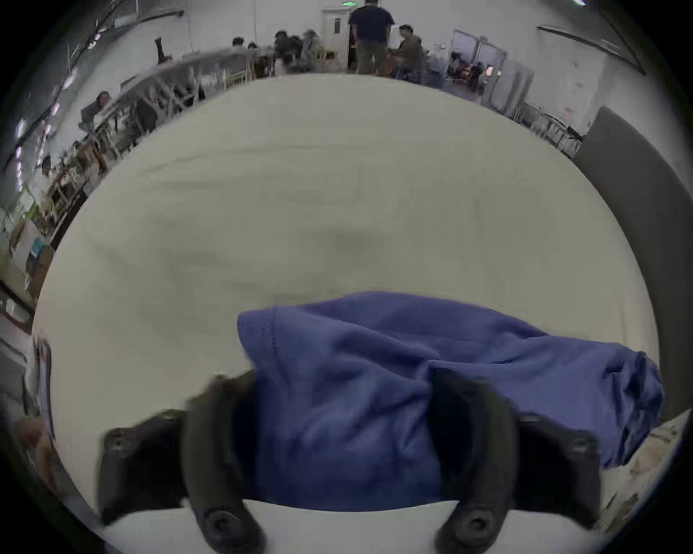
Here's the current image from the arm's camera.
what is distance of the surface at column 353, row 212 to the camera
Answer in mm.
Approximately 166mm.
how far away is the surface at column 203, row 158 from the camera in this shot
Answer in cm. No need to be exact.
Approximately 22cm.
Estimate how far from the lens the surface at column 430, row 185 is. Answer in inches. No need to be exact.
Approximately 8in.
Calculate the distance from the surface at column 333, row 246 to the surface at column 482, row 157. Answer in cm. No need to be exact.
Approximately 32cm.
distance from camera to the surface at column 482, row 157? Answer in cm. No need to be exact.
Approximately 26cm.
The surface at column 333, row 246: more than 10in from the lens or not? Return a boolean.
False
